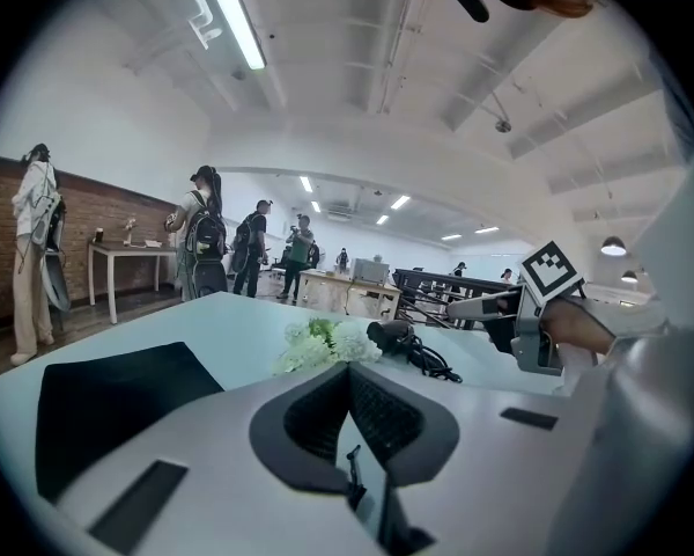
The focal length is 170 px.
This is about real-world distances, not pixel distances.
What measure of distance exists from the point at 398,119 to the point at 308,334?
3306 mm

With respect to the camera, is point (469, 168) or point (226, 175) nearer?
point (469, 168)

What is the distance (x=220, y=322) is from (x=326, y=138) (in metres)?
2.831

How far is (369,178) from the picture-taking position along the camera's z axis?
7.394 feet

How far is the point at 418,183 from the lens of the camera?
2271 mm

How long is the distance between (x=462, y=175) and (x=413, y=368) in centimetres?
313.9

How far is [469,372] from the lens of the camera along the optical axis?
0.336 m

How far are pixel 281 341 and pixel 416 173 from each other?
2.788 m

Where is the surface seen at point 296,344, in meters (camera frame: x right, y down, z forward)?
(-0.079, 0.105, 0.259)

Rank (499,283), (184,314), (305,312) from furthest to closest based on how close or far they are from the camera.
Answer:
(499,283), (305,312), (184,314)

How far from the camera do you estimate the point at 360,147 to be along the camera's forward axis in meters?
2.200

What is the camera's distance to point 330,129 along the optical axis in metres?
2.161

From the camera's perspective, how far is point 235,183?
10.502 ft

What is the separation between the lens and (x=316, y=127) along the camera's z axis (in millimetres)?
2154

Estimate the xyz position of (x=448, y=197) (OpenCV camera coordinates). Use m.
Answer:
(1.532, -1.219, 2.305)

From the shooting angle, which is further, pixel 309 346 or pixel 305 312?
pixel 305 312

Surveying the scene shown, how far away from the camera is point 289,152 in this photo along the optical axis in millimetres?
2183

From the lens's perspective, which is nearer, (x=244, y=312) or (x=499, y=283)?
(x=244, y=312)

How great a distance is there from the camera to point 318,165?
2.218 metres

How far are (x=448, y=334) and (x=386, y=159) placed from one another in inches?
99.63

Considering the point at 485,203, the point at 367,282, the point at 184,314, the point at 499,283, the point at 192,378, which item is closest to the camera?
the point at 192,378

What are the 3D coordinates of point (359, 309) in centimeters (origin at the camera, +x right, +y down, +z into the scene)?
(26.5, 69.4, 375.5)

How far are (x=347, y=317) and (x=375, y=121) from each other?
3.018 metres
